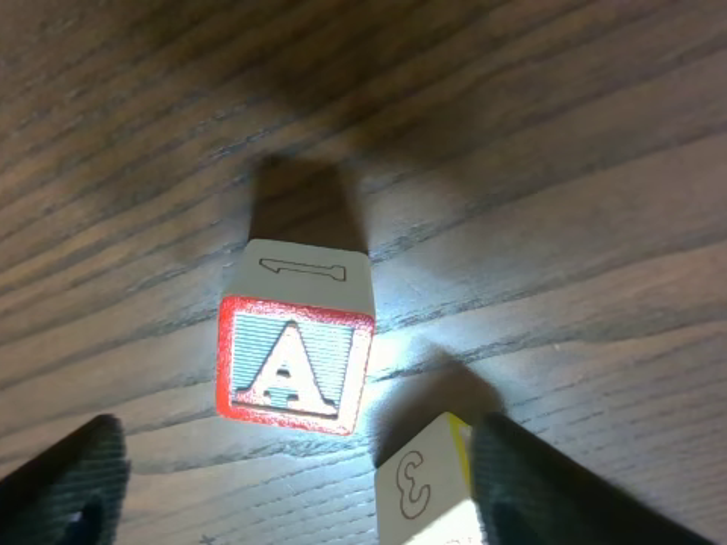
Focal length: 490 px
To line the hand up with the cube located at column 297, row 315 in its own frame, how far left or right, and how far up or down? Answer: 1 mm right, 26 mm up
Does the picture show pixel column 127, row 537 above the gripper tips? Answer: no
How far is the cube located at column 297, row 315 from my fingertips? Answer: 27 mm
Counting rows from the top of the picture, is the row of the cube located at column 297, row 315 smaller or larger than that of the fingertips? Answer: smaller
